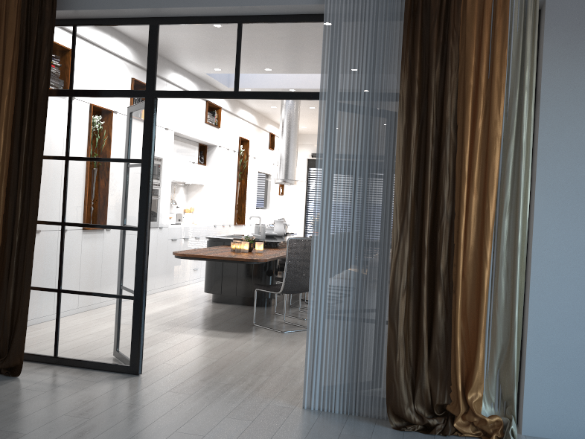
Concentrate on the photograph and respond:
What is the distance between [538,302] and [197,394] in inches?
91.2

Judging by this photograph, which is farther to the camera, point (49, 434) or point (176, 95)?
point (176, 95)

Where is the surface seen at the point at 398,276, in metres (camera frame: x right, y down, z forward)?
(0.65, 0.35, 4.11)

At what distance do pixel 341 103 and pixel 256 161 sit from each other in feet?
32.7

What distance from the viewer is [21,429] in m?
3.65

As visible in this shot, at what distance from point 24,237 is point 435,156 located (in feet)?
9.77

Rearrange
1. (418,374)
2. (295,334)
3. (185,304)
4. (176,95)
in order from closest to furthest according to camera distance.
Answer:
(418,374) < (176,95) < (295,334) < (185,304)

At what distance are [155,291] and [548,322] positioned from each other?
21.2ft

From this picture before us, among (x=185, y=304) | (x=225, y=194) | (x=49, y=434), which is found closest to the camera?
(x=49, y=434)

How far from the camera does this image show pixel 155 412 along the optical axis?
410cm

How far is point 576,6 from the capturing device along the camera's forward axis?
13.4 ft

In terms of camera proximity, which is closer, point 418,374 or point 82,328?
point 418,374

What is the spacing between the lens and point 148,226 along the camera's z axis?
4921mm

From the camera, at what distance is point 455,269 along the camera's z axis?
4.14 m

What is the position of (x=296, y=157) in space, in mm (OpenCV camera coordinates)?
(70, -1092, 11573)

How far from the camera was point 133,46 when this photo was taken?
4.96 m

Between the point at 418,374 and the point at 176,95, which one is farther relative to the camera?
the point at 176,95

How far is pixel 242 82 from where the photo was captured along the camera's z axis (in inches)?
188

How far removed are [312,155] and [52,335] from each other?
1278 centimetres

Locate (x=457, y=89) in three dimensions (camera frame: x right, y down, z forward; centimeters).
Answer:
(103, -82, 416)

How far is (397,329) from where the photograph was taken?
4.09 metres

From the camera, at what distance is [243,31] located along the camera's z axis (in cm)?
477

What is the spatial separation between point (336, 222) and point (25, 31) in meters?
2.72
